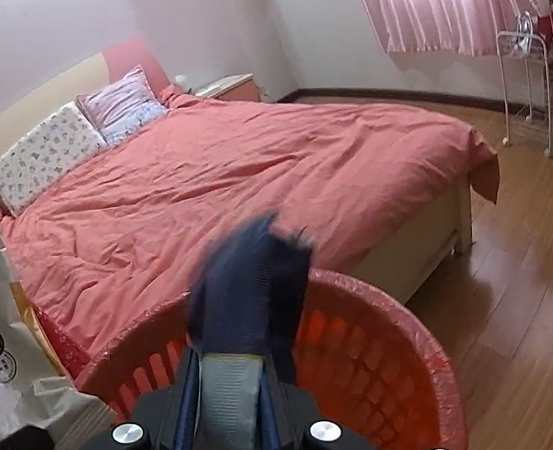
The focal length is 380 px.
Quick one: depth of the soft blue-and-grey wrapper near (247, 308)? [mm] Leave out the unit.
112
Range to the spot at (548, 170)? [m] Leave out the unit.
1.334
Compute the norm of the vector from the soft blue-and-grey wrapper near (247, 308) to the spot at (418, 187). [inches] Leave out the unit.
30.5
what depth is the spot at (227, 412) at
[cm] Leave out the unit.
9.1
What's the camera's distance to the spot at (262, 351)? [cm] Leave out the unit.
10.4
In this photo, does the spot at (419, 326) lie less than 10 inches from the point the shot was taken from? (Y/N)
Y.
